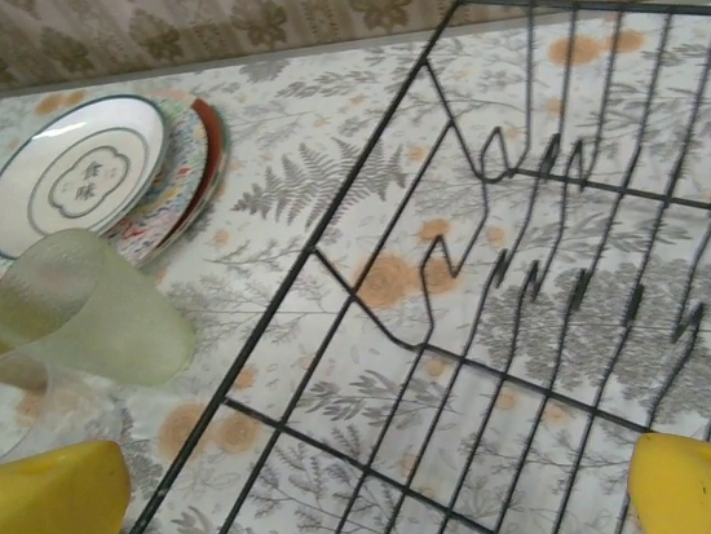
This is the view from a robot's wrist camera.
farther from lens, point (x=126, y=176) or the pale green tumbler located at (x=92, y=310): Point (x=126, y=176)
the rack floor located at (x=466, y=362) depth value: 11.7 inches
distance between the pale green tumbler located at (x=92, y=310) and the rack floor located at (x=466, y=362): 8.5 inches
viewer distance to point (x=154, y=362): 13.8 inches
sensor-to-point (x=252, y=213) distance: 17.4 inches
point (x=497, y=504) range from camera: 10.8 inches
